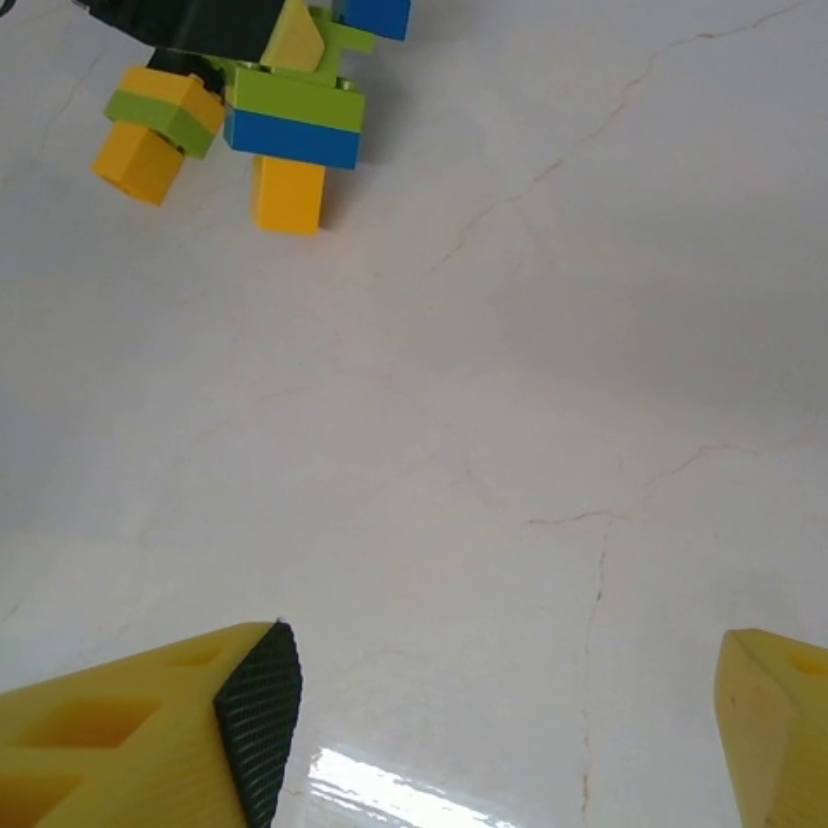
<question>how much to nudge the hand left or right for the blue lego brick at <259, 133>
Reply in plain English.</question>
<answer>The lateral offset of the blue lego brick at <259, 133> from the gripper fingertips is 4.7 inches to the left.</answer>
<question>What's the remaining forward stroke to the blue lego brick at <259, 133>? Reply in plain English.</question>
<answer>In the gripper's forward direction, the gap from the tips to the blue lego brick at <259, 133> measures 11.2 inches.</answer>
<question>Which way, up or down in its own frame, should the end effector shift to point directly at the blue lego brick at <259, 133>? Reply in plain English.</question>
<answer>To aim directly at the blue lego brick at <259, 133>, the end effector must shift, in its own frame, up.</answer>
